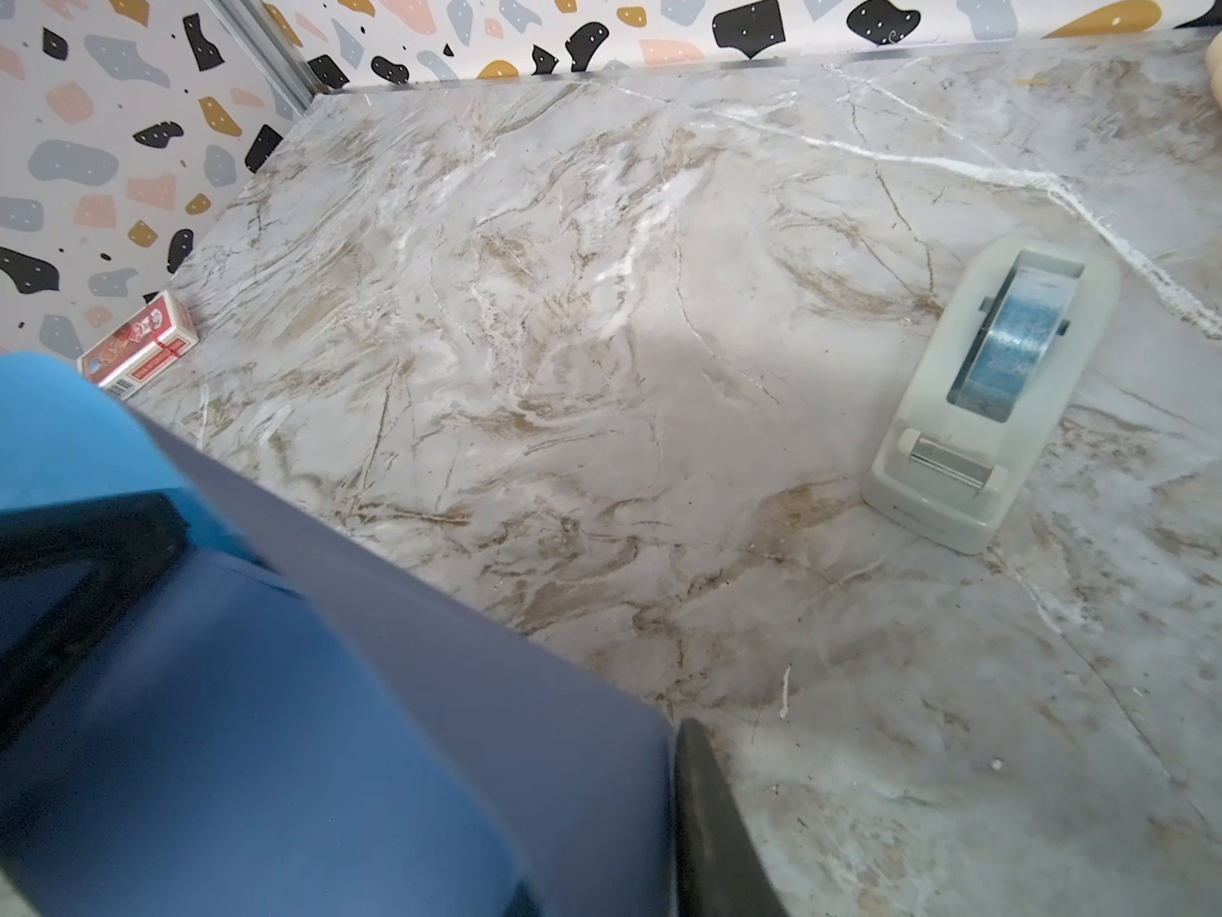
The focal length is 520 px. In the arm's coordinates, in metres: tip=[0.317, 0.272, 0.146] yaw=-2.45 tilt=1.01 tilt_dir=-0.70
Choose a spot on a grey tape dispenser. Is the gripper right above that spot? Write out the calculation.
Grey tape dispenser: at (993, 398)
Where the gripper would land: (727, 758)
Offset right in the picture ≈ 0.116 m
Offset up in the picture ≈ 0.110 m
Picture right, in the arm's axes = (cos(yaw), sin(yaw)) = (cos(-2.45), sin(-2.45)) = (-0.770, -0.638)
Picture up, in the arm's axes = (-sin(yaw), cos(yaw)) = (0.638, -0.770)
Move = offset right · picture right + offset up · picture up = 0.116 · (-0.770, -0.638) + 0.110 · (0.638, -0.770) = (-0.019, -0.159) m
Goal = tip + move = (0.317, 0.272) + (-0.019, -0.159) = (0.298, 0.113) m
Distance to move = √((-0.019)² + (-0.159)²) = 0.160 m
Lined up (within 0.02 m)? 0.160 ≥ 0.02, so no
